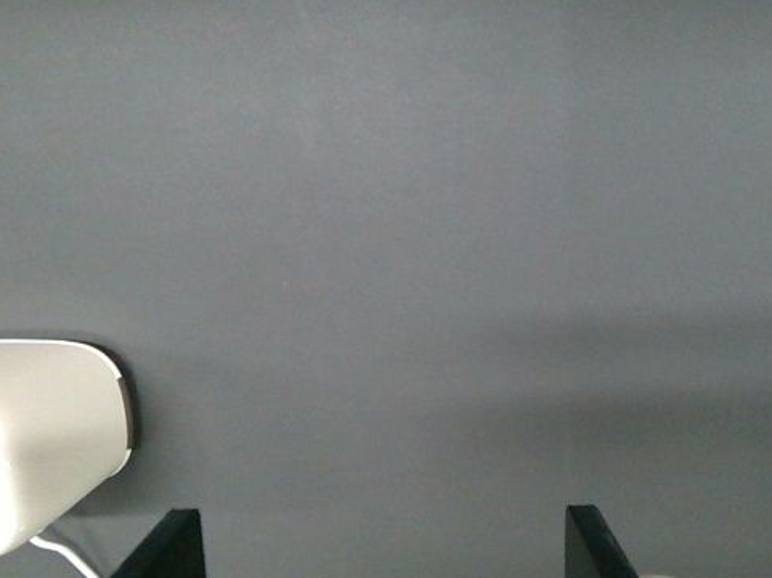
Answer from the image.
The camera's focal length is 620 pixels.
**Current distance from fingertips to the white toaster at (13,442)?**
39.1 centimetres

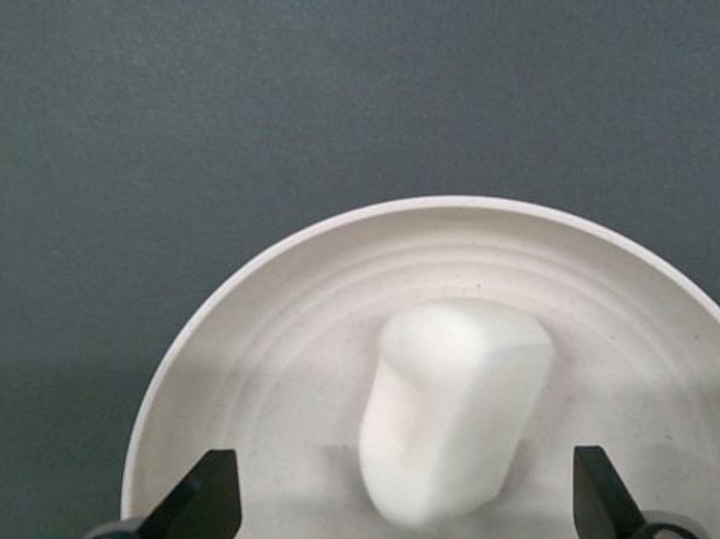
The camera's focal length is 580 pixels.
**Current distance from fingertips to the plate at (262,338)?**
6.3 centimetres

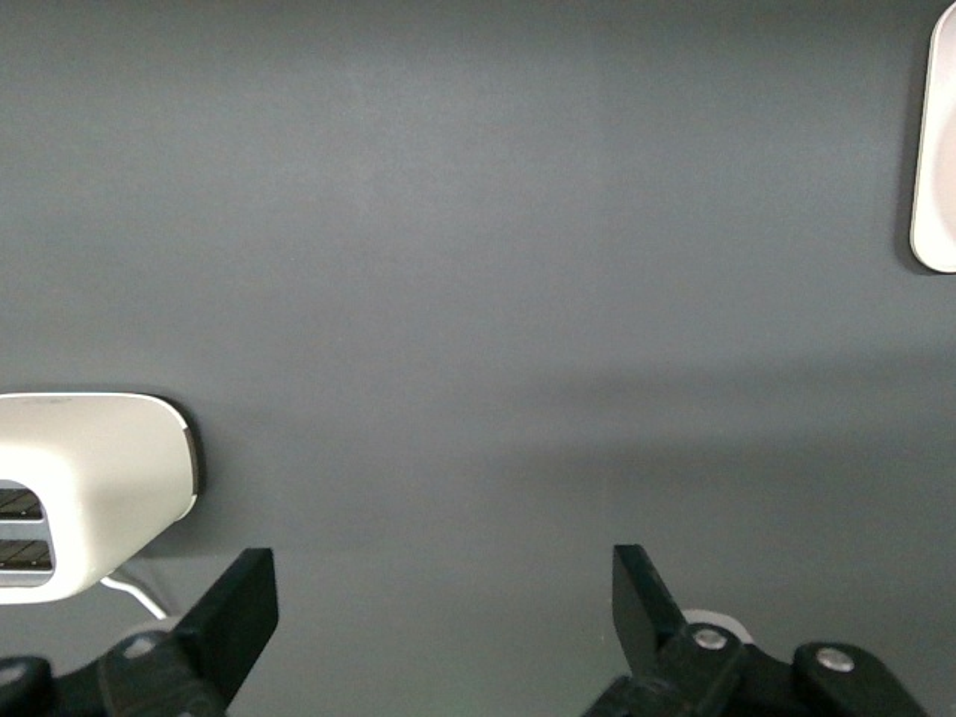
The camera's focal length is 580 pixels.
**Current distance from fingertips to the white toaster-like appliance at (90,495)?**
39.6 centimetres

